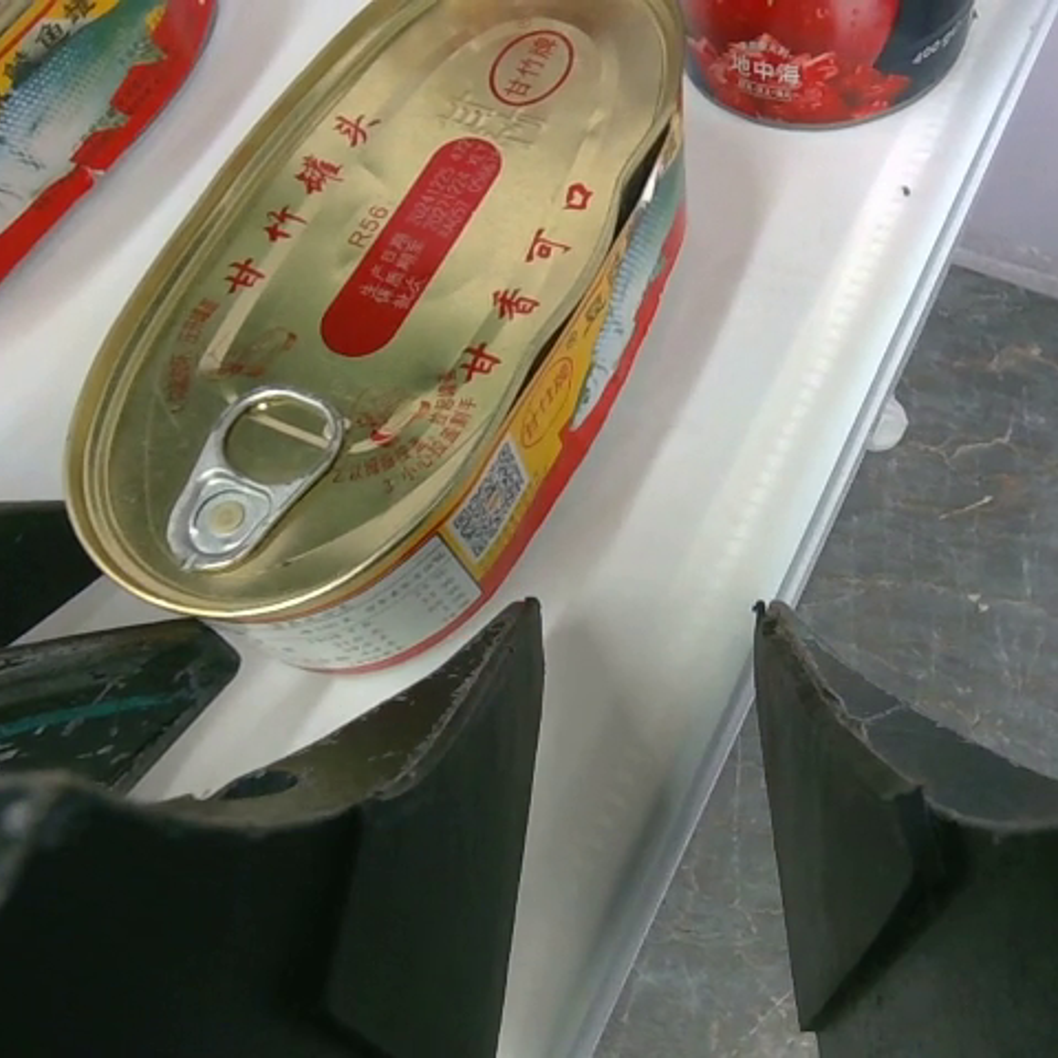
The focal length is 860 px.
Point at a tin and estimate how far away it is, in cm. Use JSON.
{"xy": [360, 373], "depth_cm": 13.9}
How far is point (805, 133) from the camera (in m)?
0.200
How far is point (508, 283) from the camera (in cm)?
14.4
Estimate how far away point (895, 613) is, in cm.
47.2
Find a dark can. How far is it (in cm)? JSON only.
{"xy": [801, 65], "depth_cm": 18.5}
